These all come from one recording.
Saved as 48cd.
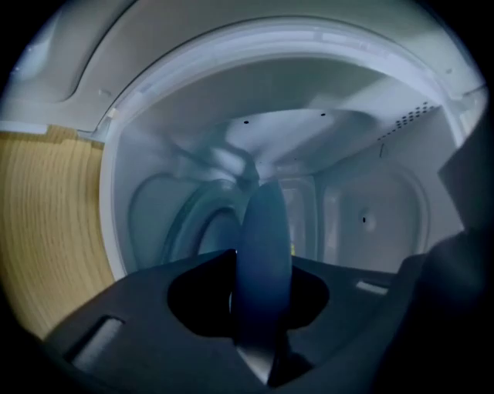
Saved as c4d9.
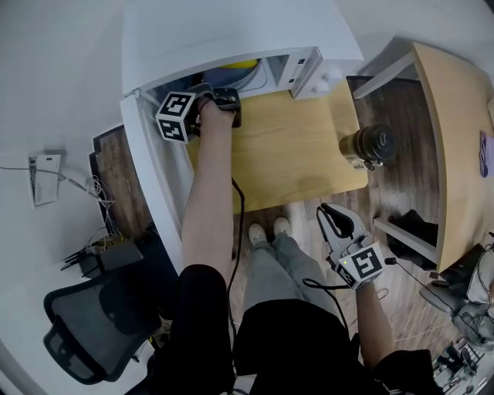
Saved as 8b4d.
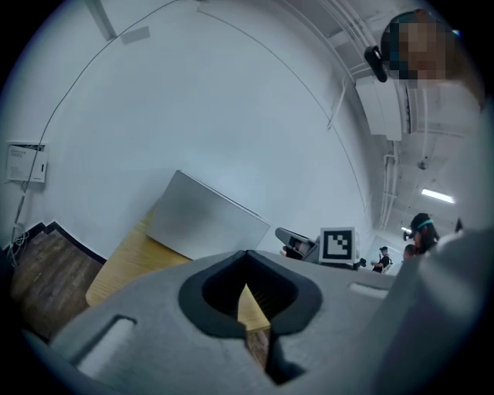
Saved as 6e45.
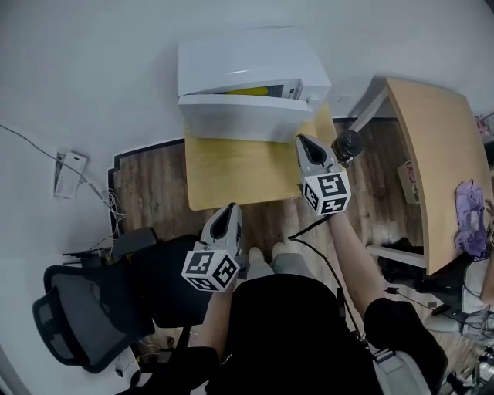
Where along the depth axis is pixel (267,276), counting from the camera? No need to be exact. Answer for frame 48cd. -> 0.06 metres.
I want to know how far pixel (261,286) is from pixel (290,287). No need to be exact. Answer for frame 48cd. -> 0.02 metres.
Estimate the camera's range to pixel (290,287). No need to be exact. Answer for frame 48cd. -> 0.06 metres.
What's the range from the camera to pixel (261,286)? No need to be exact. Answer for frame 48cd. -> 0.06 metres.
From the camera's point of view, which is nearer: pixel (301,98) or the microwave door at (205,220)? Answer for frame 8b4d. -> The microwave door at (205,220).
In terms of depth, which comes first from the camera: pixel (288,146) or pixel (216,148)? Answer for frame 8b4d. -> Pixel (216,148).
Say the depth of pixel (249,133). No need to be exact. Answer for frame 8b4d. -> 0.71 metres.
